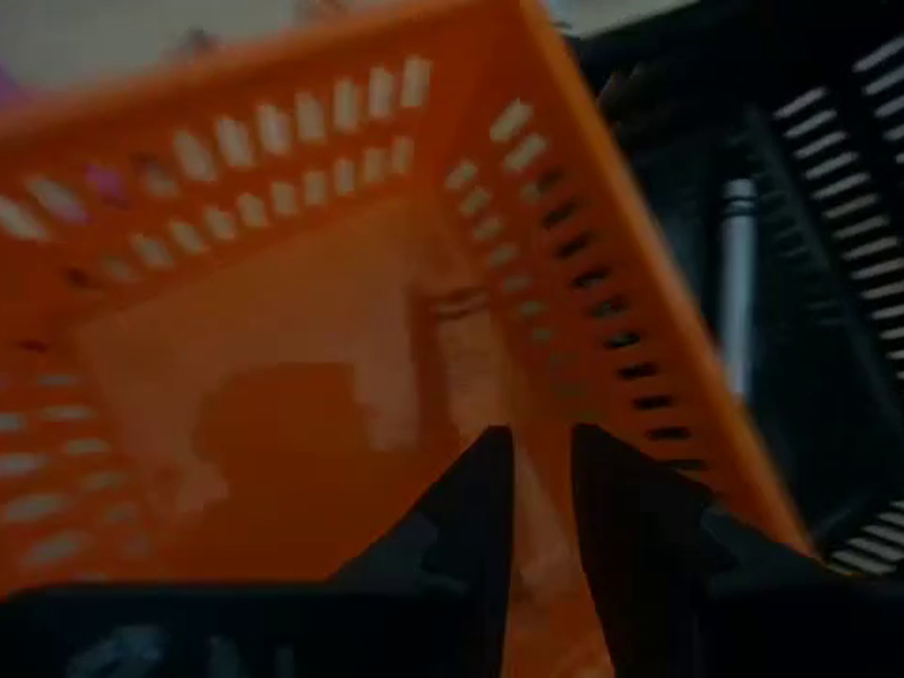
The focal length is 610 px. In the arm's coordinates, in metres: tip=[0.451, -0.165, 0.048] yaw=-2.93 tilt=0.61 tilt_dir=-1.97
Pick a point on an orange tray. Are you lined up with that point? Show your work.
Orange tray: at (264, 358)
Spot straight below the gripper: (465, 445)
Offset right in the picture ≈ -0.048 m
Offset up in the picture ≈ 0.020 m
Picture right, in the arm's axes = (cos(yaw), sin(yaw)) = (cos(-2.93), sin(-2.93)) = (-0.978, -0.210)
Picture up, in the arm's axes = (-sin(yaw), cos(yaw)) = (0.210, -0.978)
Move = offset right × picture right + offset up × picture up = -0.048 × (-0.978, -0.210) + 0.020 × (0.210, -0.978) = (0.051, -0.009) m
New position = tip + move = (0.451, -0.165) + (0.051, -0.009) = (0.502, -0.174) m
Length of the move = √(0.051² + (-0.009)²) = 0.052 m
Lined up (within 0.02 m)? 0.052 ≥ 0.02, so no
